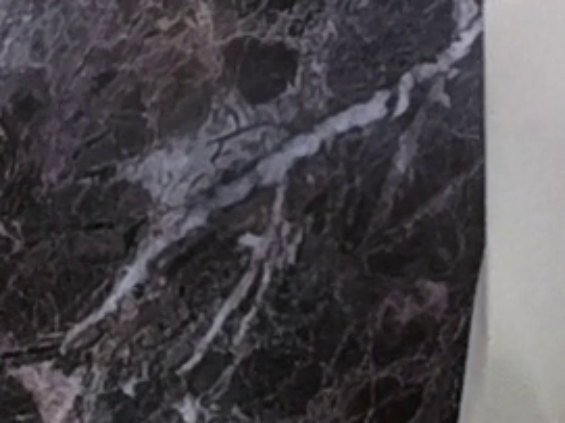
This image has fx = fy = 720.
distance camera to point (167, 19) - 15.5 centimetres
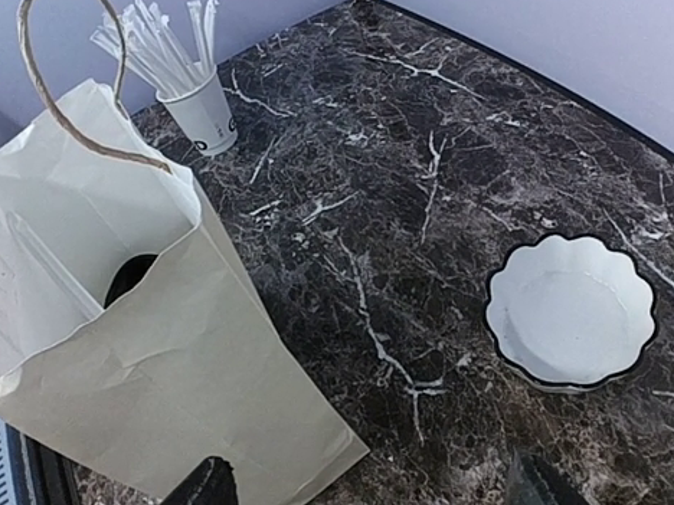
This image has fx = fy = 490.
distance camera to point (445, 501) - 32.5 centimetres
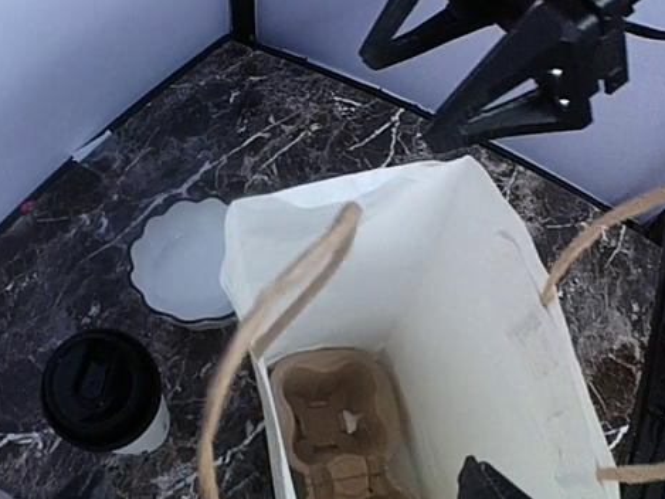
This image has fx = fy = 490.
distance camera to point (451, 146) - 20.5 centimetres
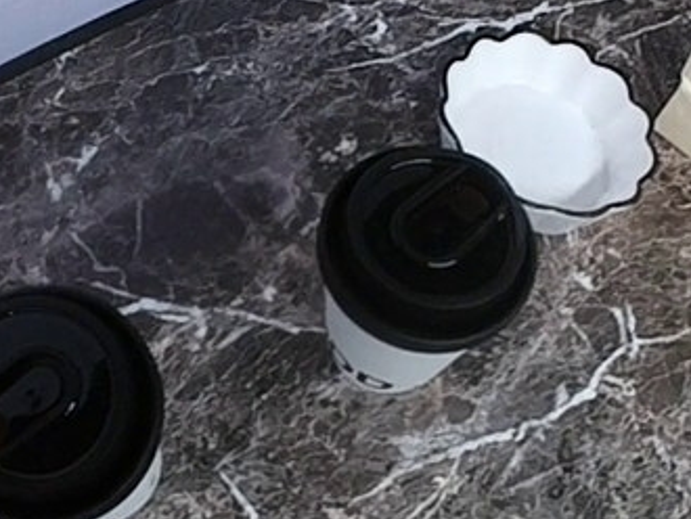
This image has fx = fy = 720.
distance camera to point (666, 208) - 44.3 centimetres
